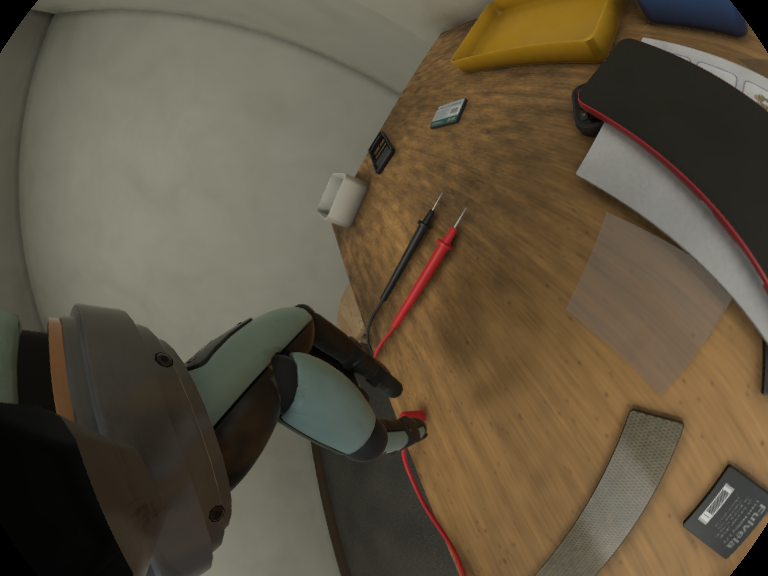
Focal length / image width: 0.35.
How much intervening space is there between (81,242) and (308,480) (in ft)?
7.552

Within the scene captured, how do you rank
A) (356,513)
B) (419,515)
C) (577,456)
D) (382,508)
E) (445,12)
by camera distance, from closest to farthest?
(577,456) → (445,12) → (419,515) → (382,508) → (356,513)

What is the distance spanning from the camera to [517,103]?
17.3 centimetres

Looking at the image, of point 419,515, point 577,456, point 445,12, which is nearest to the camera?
point 577,456

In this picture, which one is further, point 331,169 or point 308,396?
point 331,169

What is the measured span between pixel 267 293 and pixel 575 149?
143.9cm

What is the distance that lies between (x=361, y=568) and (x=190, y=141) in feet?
8.566

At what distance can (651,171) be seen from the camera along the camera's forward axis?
2.92 inches

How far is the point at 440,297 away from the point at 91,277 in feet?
6.115

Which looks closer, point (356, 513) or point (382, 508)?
point (382, 508)

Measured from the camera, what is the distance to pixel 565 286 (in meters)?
0.122

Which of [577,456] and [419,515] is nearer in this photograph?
[577,456]

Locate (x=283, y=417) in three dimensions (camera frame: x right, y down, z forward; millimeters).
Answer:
(-29, 38, 69)

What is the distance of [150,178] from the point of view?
82.1cm

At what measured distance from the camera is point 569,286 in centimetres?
12.0

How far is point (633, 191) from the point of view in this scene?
0.276 ft

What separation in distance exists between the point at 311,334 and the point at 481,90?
0.285 meters

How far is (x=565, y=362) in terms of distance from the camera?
0.365 ft

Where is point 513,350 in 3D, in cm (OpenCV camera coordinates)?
(7.4, 3.6, 14.1)

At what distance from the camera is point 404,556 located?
3.042ft

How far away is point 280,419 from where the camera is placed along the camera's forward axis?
0.230 ft

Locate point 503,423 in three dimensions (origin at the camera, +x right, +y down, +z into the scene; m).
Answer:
(0.068, 0.077, 0.130)

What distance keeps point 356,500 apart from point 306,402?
1949mm
